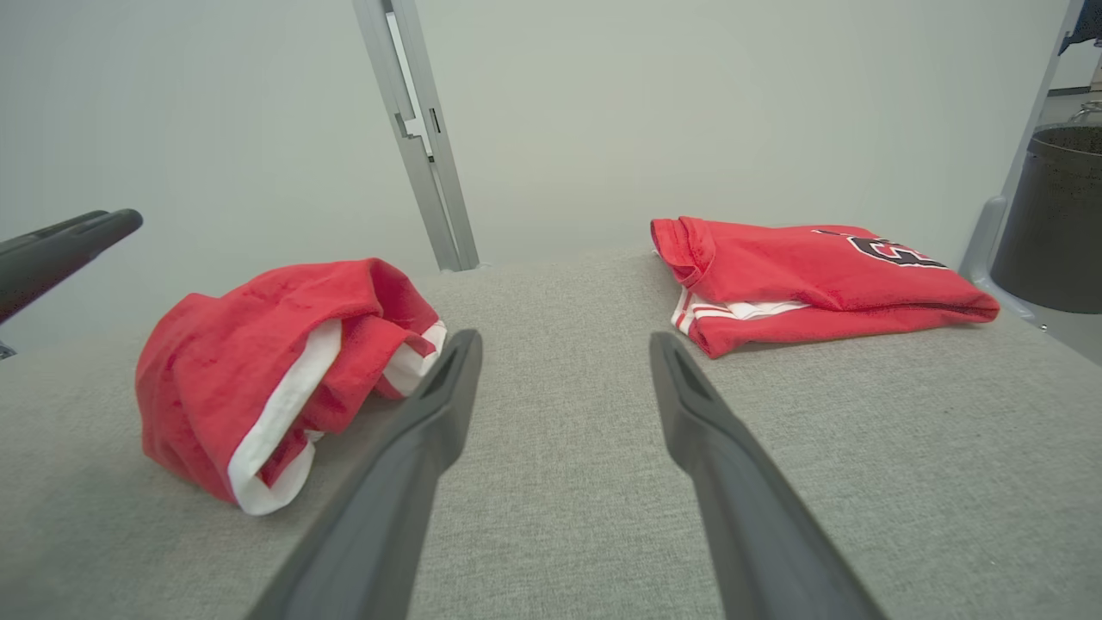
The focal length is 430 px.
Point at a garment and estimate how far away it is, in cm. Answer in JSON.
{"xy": [259, 362], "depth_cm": 19.9}
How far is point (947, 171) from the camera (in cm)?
72.7
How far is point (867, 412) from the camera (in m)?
0.228
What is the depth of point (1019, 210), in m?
0.761
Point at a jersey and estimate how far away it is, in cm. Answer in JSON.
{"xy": [800, 275], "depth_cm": 31.5}
